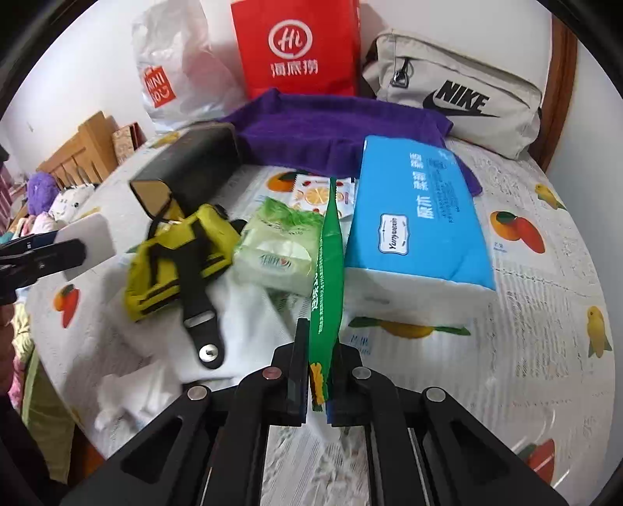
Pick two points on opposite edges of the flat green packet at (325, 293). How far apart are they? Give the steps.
True size: about 1.3 cm
Edges: (312, 293), (343, 295)
Size in the image = sqrt((343 - 312)^2 + (295 - 293)^2) = 31 px
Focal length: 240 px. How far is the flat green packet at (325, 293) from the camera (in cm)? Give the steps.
Depth = focal length * true size / size in the image = 240 * 1.3 / 31 = 10.1 cm
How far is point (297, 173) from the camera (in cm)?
26.0
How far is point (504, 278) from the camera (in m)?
0.163
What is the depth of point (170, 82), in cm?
30.4
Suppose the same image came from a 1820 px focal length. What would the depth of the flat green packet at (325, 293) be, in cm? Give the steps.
Depth = focal length * true size / size in the image = 1820 * 1.3 / 31 = 76.3 cm
